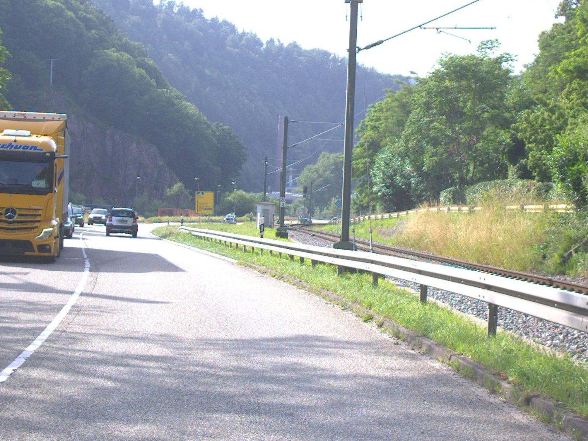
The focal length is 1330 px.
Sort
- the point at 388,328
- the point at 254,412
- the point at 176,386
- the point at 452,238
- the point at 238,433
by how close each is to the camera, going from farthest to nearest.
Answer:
the point at 452,238
the point at 388,328
the point at 176,386
the point at 254,412
the point at 238,433

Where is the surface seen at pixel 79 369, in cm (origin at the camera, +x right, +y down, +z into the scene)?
(-203, 141, 1256)

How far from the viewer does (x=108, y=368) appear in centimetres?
1266

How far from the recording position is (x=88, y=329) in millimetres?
16445

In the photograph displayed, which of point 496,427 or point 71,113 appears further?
point 71,113

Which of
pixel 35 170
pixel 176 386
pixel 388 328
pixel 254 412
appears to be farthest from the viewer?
pixel 35 170

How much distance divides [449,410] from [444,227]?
4882 cm

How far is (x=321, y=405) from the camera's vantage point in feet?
34.4

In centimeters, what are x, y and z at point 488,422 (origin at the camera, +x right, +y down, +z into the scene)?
(143, 147, 978)

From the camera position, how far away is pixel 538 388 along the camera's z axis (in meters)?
10.4

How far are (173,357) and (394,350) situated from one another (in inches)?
102

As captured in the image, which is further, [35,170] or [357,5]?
[35,170]

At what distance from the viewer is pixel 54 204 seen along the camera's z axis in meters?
35.3

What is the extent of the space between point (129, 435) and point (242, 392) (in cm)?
219

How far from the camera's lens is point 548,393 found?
10264 mm

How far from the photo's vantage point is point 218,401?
1059cm

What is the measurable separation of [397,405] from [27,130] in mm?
27522

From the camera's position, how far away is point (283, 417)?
32.4 feet

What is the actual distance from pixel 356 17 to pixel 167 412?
84.4 feet

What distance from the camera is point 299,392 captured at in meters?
11.2

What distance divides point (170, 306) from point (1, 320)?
11.6ft

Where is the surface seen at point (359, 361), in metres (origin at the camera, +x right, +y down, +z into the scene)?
(0.67, 1.44, 13.65)
